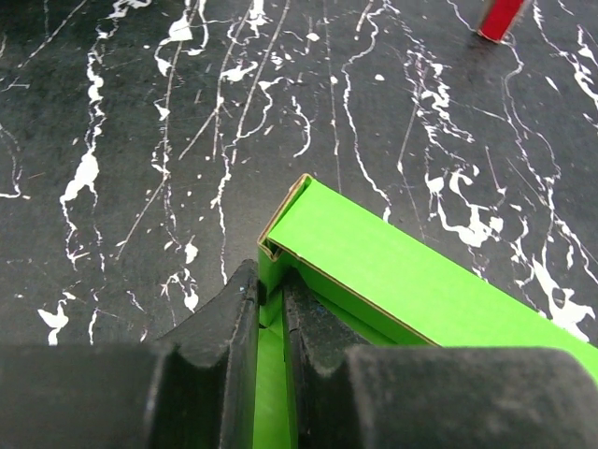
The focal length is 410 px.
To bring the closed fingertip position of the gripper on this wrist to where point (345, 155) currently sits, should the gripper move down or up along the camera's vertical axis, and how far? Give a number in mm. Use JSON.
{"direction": "up", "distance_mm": 54}

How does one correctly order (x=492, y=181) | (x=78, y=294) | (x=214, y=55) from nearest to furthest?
1. (x=78, y=294)
2. (x=492, y=181)
3. (x=214, y=55)

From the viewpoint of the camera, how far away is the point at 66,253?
6.87 inches

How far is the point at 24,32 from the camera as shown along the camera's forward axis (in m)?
0.23

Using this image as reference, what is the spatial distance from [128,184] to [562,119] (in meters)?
0.24

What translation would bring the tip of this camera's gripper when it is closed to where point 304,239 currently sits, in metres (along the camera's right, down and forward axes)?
(0.012, -0.015, -0.052)

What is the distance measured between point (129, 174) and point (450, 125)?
17.1 centimetres

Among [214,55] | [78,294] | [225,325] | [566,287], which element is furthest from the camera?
[214,55]

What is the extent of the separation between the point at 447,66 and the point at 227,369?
0.774 ft

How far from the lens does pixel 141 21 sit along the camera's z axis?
0.788 ft

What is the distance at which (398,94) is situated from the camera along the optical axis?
0.758 ft

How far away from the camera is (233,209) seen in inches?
7.52

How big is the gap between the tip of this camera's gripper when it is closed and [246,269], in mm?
12

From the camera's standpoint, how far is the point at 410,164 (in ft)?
0.69

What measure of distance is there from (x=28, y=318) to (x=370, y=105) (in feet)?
0.64

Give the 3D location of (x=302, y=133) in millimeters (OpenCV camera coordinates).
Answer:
(1, -48, 214)

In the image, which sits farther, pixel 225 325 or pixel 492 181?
pixel 492 181

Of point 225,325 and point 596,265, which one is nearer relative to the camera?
point 225,325

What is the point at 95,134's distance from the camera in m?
0.20

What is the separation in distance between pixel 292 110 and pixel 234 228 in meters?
0.08

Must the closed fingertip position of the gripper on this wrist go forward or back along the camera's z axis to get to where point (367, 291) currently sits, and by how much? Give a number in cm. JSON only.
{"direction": "back", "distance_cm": 5.7}

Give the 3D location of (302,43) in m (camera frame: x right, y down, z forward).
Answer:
(0.002, -0.108, 0.243)

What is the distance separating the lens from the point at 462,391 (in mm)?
32

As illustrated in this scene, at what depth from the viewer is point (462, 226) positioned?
0.648ft

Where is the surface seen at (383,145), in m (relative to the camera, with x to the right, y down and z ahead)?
(0.044, -0.041, 0.214)

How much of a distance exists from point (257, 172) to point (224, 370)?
5.90 inches
